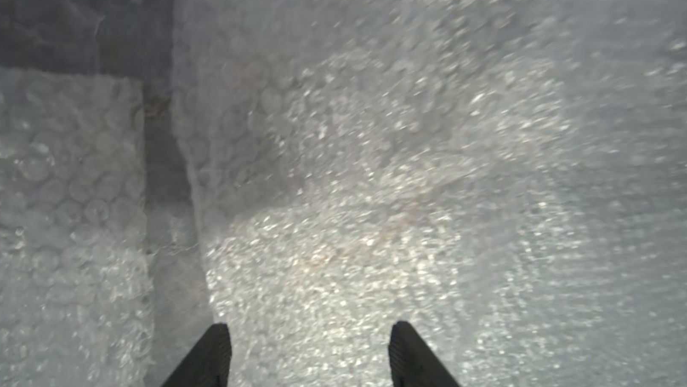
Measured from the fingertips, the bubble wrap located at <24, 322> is fourteen centimetres away.
